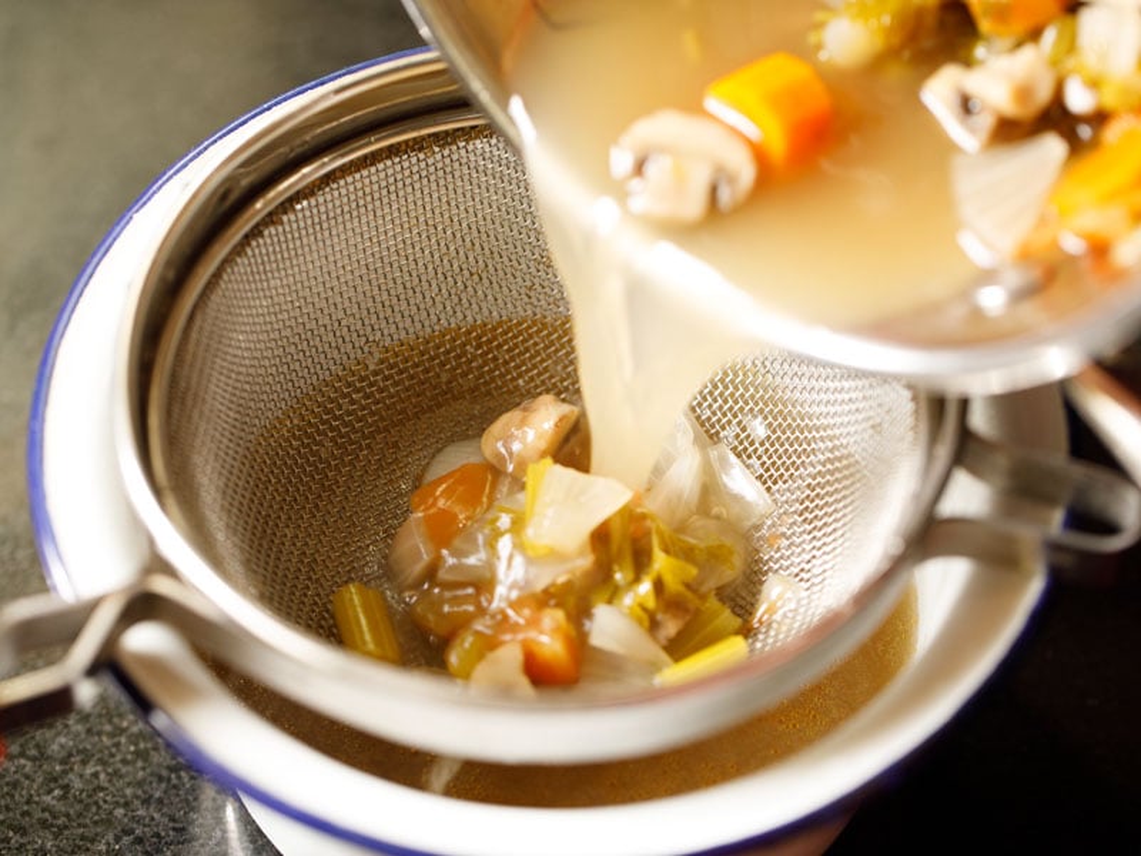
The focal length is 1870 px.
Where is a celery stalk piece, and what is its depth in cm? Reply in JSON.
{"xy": [365, 622], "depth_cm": 41.4}
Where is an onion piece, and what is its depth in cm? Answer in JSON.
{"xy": [1007, 190], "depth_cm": 33.6}
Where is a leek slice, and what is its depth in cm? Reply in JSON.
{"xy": [705, 662], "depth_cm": 38.4}
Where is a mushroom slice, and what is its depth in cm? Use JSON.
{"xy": [682, 166], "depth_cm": 33.8}
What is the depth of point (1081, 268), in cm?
32.2
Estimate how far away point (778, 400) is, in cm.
45.1
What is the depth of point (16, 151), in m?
0.54
